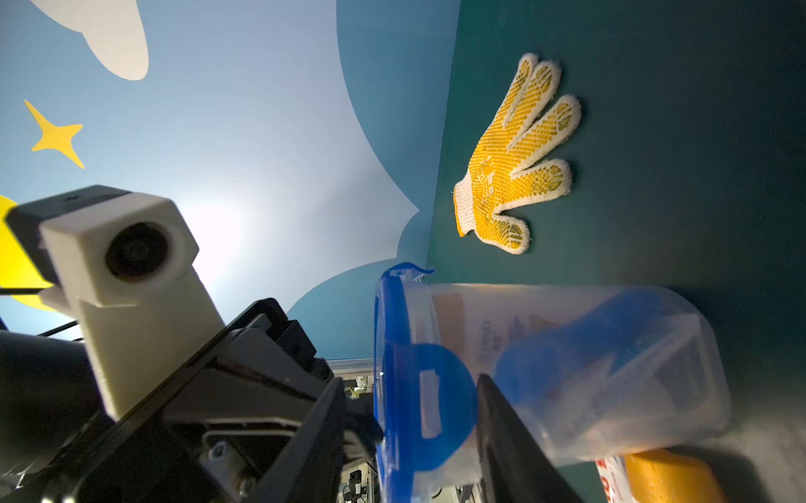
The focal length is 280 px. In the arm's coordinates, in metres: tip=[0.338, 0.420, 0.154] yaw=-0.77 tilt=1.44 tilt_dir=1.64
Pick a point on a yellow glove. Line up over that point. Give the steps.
Yellow glove: pixel (515, 156)
Spot straight below the gripper: (566, 390)
Offset right in the picture ≈ -0.119 m
Offset up in the picture ≈ 0.164 m
Picture right, in the arm's axes = (cos(yaw), sin(yaw)) = (cos(-0.77), sin(-0.77)) = (0.718, -0.696)
Picture up, in the arm's axes = (-sin(yaw), cos(yaw)) = (0.696, 0.718)
Move = offset right × picture right + offset up × picture up = -0.119 × (0.718, -0.696) + 0.164 × (0.696, 0.718) = (0.029, 0.201) m
Target = tip + move = (0.338, 0.420) + (0.029, 0.201) = (0.367, 0.621) m
Length of the move = √(0.029² + 0.201²) = 0.203 m
Lined up to begin with (within 0.02 m)? 0.203 ≥ 0.02, so no
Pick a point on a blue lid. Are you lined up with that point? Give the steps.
Blue lid: pixel (388, 330)
Spot straight below the gripper: (566, 390)
Offset right in the picture ≈ 0.007 m (measured in the arm's xy plane; from this camera angle, the point appears left of the landing spot)
Offset up in the picture ≈ 0.020 m
Picture right, in the arm's axes = (cos(yaw), sin(yaw)) = (cos(-0.77), sin(-0.77)) = (0.718, -0.696)
Picture up, in the arm's axes = (-sin(yaw), cos(yaw)) = (0.696, 0.718)
Move = offset right × picture right + offset up × picture up = 0.007 × (0.718, -0.696) + 0.020 × (0.696, 0.718) = (0.019, 0.009) m
Target = tip + move = (0.338, 0.420) + (0.019, 0.009) = (0.357, 0.429) m
Length of the move = √(0.019² + 0.009²) = 0.021 m
Lined up (within 0.02 m)? 0.021 ≥ 0.02, so no
